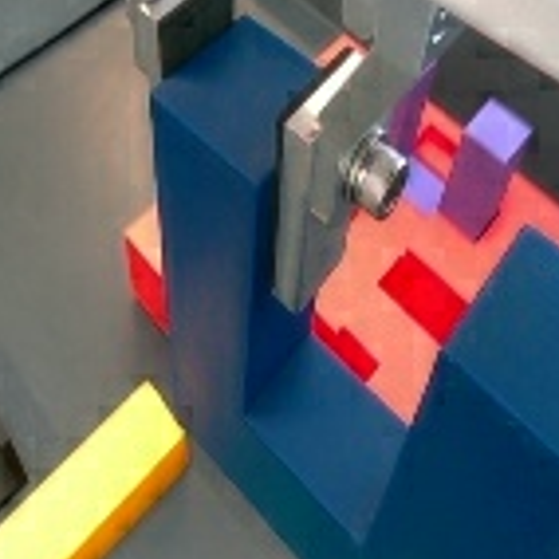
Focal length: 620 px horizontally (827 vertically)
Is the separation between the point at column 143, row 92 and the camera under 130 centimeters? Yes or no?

yes

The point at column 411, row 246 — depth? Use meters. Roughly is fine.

0.42 meters

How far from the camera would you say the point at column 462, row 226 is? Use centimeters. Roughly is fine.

43 centimeters

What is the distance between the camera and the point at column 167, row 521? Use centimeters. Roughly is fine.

37 centimeters

